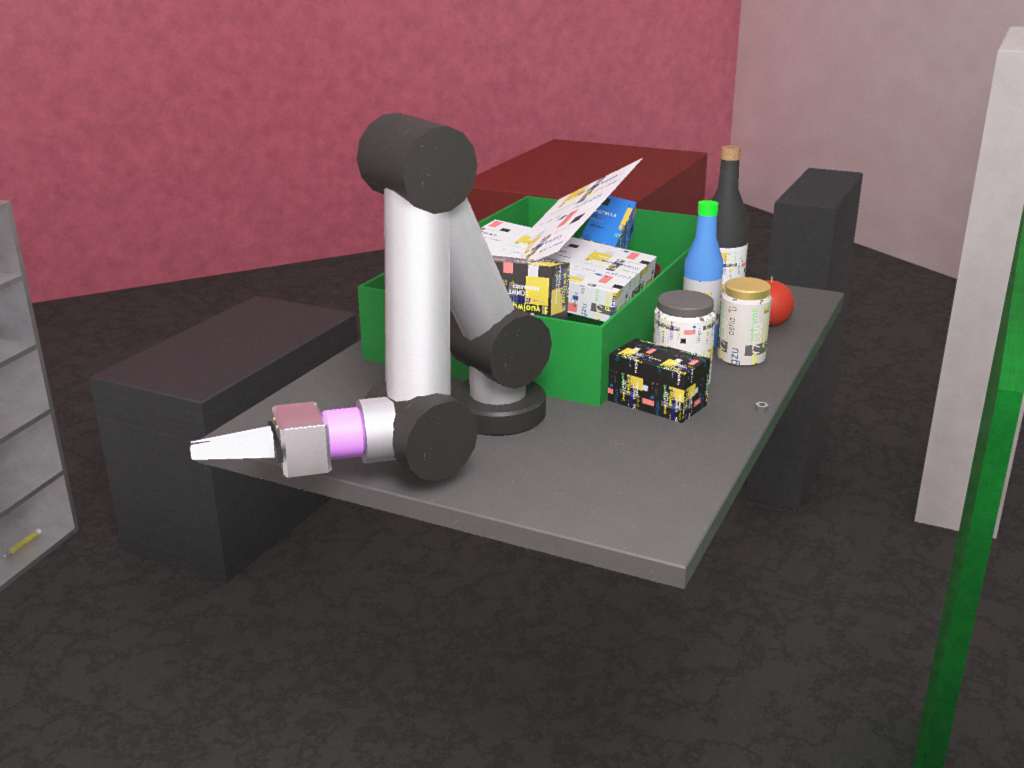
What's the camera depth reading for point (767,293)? 5.2 feet
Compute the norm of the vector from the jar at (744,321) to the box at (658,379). 0.7 feet
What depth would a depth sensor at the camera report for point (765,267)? 16.1 feet
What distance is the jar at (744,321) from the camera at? 5.2 feet
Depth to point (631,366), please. 4.8 feet
